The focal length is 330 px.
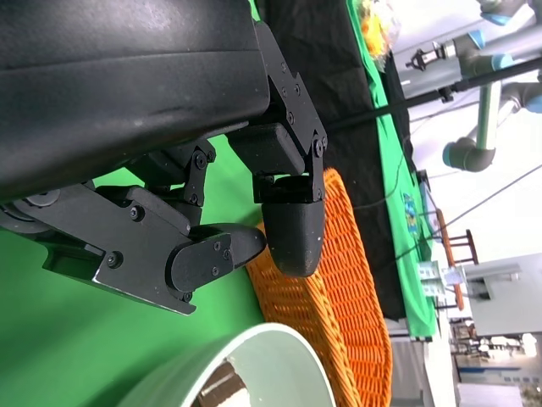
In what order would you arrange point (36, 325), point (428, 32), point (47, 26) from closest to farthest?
1. point (47, 26)
2. point (36, 325)
3. point (428, 32)

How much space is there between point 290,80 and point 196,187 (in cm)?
5.6

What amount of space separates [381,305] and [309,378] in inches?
31.66

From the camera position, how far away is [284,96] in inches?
4.41

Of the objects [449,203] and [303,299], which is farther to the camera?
[449,203]

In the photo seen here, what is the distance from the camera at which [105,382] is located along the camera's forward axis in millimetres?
199

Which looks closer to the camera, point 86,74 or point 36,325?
point 86,74

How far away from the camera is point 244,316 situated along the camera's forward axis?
34.0 cm

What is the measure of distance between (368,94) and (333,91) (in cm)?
8.9

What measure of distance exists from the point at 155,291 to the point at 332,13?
33.33 inches

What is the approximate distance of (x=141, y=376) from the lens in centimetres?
22.1

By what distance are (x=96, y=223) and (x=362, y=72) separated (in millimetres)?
842

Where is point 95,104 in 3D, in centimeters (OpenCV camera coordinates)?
(-3.0, -1.6, 5.4)

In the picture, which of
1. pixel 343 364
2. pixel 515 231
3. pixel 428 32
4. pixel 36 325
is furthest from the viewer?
pixel 515 231

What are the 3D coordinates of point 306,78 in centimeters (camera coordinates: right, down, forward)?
(7.5, -32.5, 85.4)

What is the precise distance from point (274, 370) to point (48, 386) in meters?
0.161

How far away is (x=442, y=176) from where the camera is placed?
205.4 centimetres

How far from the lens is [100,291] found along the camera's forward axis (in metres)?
0.207

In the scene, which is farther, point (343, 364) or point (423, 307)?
point (423, 307)

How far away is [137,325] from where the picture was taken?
0.742 feet

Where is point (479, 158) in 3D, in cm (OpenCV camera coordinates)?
(85.1, -19.0, 137.6)

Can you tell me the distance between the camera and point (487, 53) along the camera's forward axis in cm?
144.3

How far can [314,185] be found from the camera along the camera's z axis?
0.135m
